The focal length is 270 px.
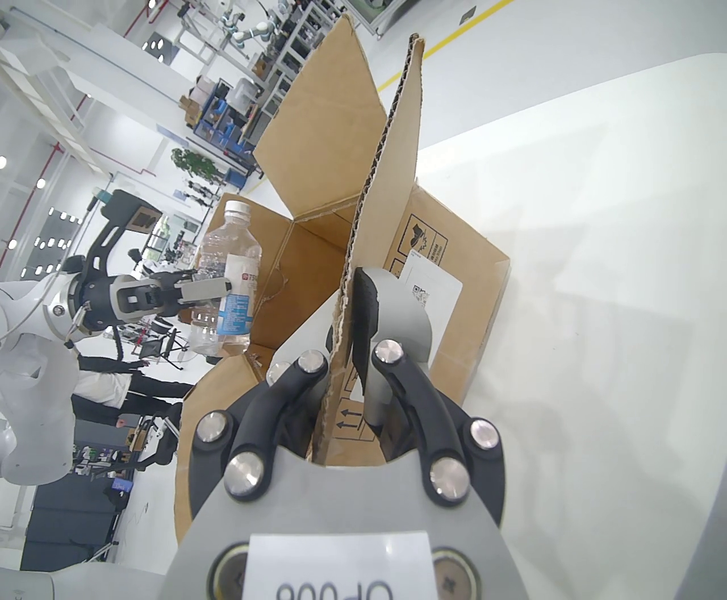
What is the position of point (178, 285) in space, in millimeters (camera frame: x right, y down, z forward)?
(-186, -5, 277)

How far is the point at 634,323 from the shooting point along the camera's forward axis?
8.17 inches

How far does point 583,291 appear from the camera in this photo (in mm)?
245

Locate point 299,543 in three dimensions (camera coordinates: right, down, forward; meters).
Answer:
(-0.011, 0.047, 0.047)

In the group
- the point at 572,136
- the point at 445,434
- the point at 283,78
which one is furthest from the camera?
the point at 283,78

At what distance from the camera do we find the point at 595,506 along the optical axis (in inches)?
7.11

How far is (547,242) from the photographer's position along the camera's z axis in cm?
28.8

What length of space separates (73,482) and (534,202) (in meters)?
6.004

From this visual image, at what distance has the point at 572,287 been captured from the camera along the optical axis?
0.831 ft

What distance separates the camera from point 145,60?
13.180ft

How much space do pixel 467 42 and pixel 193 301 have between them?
7.643 ft

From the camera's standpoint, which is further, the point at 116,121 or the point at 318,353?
the point at 116,121

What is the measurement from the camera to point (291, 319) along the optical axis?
0.503 metres

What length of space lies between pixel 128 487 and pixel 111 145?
6252 millimetres

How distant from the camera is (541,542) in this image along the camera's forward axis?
0.194 metres

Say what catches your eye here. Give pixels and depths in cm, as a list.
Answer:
- white tabletop (595,238): 25.4 cm
- cardboard box (449,250): 22.0 cm

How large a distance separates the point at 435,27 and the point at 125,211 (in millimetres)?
2830

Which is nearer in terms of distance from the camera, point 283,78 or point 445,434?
point 445,434
